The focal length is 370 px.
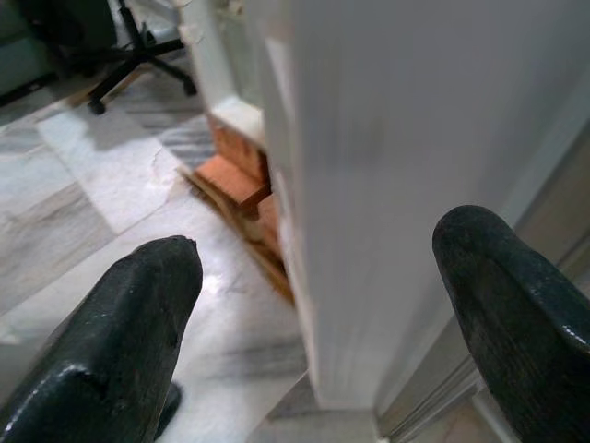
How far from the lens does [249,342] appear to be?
0.836 metres

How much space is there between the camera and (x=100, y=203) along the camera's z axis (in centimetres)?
110.9

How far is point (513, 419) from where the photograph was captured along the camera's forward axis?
70mm

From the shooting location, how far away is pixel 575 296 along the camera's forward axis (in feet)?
0.202

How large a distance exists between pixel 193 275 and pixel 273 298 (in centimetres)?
81.1

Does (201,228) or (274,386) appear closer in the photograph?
(274,386)

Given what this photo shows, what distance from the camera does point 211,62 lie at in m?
0.841

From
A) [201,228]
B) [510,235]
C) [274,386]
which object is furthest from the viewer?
[201,228]

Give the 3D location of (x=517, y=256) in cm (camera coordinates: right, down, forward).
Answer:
(4.3, 0.7, 7.1)

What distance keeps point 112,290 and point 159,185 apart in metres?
1.136

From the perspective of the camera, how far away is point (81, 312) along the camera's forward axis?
6.2cm

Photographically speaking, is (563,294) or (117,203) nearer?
(563,294)

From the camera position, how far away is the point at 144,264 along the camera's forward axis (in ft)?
0.246

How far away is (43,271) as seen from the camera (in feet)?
3.210

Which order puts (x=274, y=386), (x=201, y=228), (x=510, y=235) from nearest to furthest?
(x=510, y=235)
(x=274, y=386)
(x=201, y=228)

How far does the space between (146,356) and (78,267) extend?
1.065 m

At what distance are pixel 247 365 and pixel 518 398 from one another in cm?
80.8

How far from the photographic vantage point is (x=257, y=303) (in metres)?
0.884

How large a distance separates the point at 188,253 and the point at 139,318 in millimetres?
30

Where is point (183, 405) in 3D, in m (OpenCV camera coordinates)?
(-0.231, 0.390, 0.774)

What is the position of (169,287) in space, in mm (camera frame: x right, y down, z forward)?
(-27, 15, 79)

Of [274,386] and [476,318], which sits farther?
[274,386]

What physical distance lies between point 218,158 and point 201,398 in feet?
2.091
